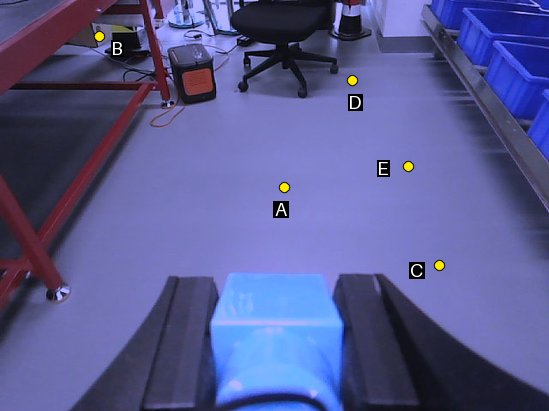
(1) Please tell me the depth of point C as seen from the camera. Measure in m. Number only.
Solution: 1.50
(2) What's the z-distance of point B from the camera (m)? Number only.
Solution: 3.19
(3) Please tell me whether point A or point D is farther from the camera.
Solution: point D
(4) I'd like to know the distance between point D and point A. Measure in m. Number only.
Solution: 1.10
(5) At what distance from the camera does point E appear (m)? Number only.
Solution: 1.93
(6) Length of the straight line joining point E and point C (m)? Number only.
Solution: 0.57
